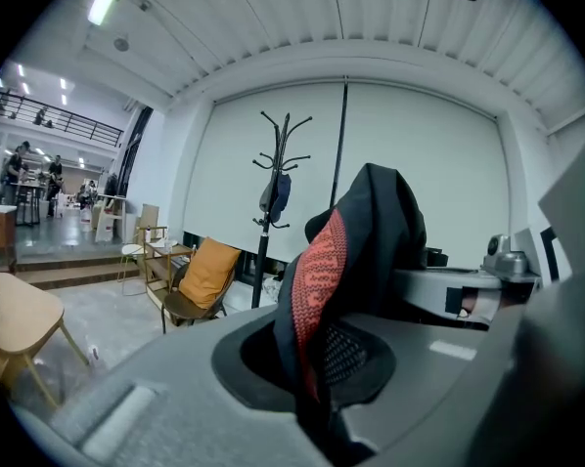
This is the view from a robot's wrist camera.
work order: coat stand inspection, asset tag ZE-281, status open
Q: How far away from the viewer does the cloth at column 348, row 261 sit in cm? A rough figure will do.
A: 9 cm
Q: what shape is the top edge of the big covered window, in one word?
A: curved
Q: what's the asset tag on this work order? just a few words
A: asset tag ZE-281
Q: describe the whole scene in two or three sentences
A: it's a wide fisheye view of a white room with large windows covered by pale blinds. a black fabric item with a reddish patterned strip is up close over grey equipment, with a coat stand, some chairs and an orange cushion behind it. on the left, a few steps lead up to a busier area with people and a railed upper level.
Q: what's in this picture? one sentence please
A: a dark cloth with a red patterned band is bunched up in front of the camera, in a bright room with chairs and a coat stand.
